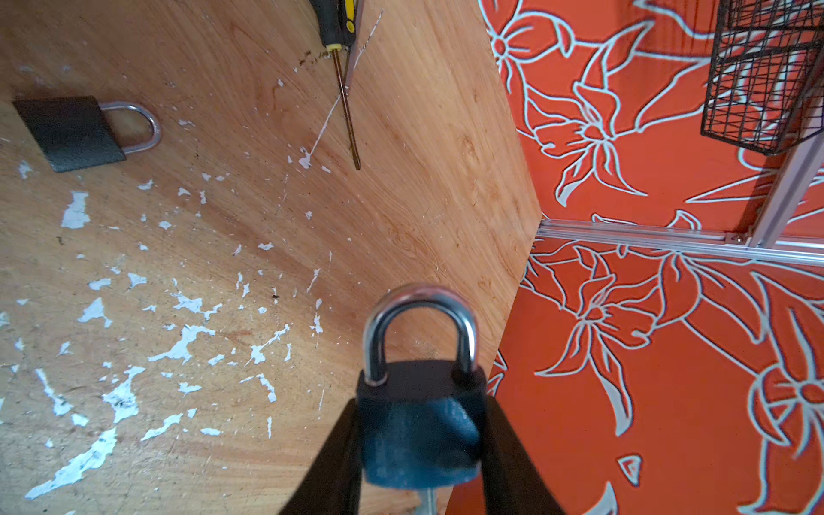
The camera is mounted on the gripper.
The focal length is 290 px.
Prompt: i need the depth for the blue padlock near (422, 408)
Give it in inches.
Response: 3.1 in

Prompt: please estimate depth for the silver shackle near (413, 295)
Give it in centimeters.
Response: 7.4 cm

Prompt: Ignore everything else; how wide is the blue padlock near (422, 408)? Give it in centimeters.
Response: 3.6 cm

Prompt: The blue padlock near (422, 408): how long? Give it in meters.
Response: 0.059 m

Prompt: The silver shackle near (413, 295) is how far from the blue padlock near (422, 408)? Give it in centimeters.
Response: 3.0 cm

